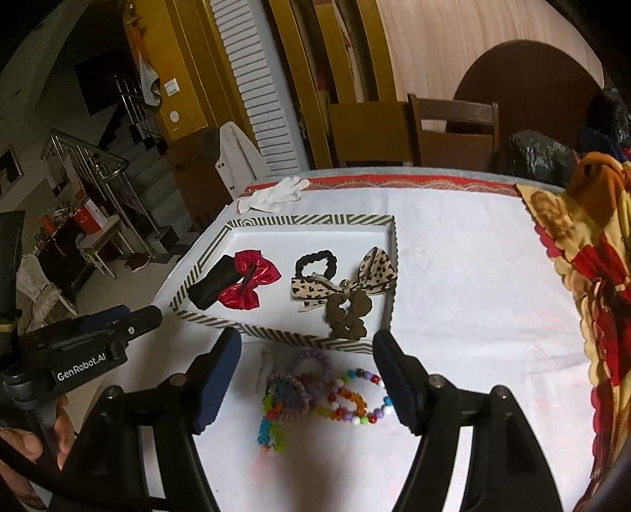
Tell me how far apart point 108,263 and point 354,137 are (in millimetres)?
3095

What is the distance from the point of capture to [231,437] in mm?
221

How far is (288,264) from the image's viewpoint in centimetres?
39.8

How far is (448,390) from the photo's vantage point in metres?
0.059

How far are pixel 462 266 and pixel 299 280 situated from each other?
24.9 cm

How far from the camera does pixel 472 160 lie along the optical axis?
0.727 metres

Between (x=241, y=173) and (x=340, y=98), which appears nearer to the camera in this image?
(x=340, y=98)

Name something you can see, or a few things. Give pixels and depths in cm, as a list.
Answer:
- leopard-print bow [345, 284]: 32.3 cm
- brown scrunchie [349, 315]: 28.1 cm
- striped tray [308, 219]: 43.0 cm

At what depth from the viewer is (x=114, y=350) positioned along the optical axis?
9.7cm

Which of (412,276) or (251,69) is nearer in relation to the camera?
(412,276)

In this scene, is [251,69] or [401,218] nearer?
[401,218]

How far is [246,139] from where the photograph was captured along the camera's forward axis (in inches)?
37.81

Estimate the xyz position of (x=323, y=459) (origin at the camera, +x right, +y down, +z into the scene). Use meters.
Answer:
(0.019, 0.193, 0.188)

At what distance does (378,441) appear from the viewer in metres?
0.190

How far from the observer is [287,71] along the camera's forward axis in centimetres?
90.5

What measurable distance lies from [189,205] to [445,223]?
118.3cm

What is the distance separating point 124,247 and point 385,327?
9.997ft

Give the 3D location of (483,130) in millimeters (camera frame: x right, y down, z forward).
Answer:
(757, -587, 681)
